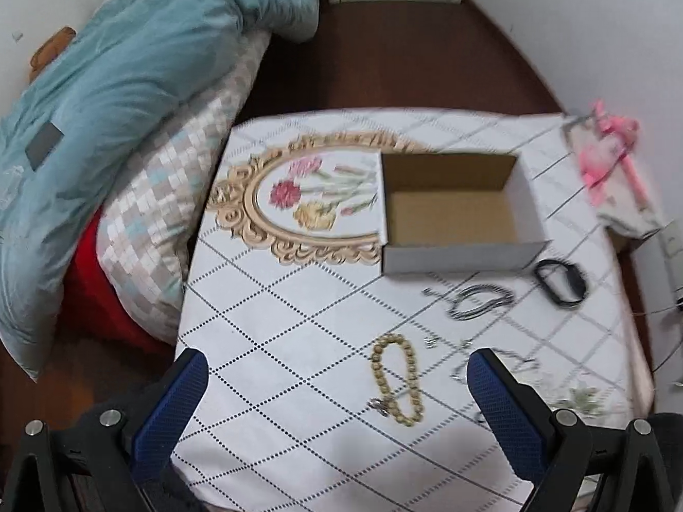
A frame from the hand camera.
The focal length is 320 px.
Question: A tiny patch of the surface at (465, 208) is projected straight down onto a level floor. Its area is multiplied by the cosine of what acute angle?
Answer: Around 0 degrees.

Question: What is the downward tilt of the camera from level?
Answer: Around 64 degrees.

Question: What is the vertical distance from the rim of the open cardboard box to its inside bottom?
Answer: Around 6.3 cm.

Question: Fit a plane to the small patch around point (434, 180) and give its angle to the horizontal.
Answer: Around 85 degrees.

